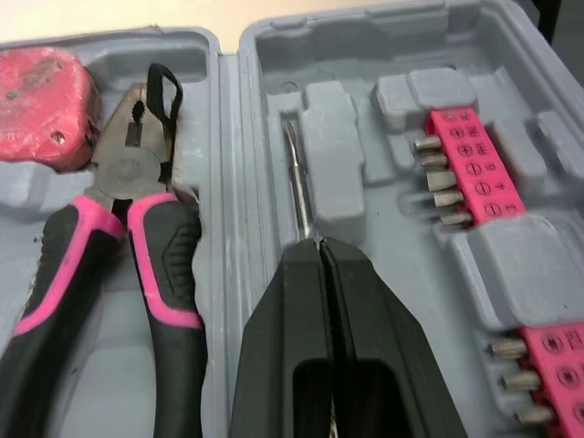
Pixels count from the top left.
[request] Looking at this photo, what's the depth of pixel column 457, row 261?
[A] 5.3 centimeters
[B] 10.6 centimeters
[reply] B
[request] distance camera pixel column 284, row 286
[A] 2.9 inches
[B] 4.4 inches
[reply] A
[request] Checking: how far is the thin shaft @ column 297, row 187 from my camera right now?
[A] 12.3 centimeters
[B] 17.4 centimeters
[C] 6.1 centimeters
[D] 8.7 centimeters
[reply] A
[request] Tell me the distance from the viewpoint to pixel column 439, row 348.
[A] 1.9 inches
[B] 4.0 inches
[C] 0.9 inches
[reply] B
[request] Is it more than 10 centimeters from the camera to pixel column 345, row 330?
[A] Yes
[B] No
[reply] B
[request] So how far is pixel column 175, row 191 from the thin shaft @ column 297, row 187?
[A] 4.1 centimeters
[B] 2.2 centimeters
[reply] A
